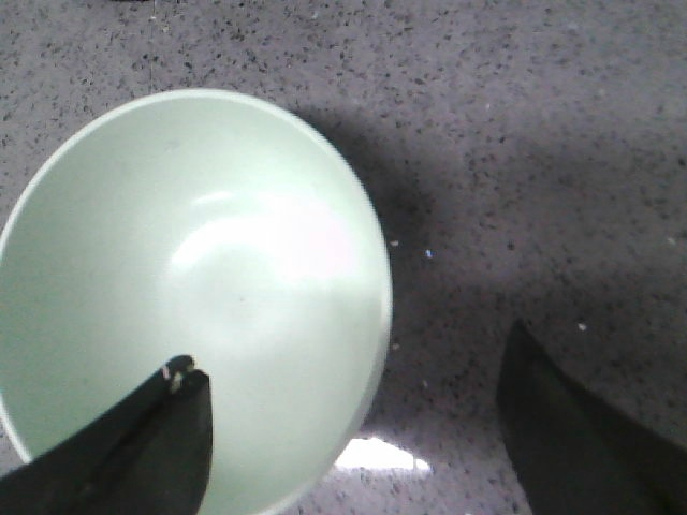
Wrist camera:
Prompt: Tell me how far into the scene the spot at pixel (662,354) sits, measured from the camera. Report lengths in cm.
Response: 18.4 centimeters

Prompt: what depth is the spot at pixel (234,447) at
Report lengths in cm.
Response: 19.0 centimeters

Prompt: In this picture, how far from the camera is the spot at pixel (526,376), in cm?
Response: 9.8 centimeters

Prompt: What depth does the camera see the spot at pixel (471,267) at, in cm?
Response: 20.2 centimeters

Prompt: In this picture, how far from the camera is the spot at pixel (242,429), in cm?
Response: 19.8 centimeters

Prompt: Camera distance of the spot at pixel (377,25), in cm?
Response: 22.6 centimeters

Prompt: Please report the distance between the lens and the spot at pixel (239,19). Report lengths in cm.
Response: 23.9 centimeters

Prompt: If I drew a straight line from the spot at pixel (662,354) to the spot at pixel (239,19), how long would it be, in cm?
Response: 21.7 centimeters

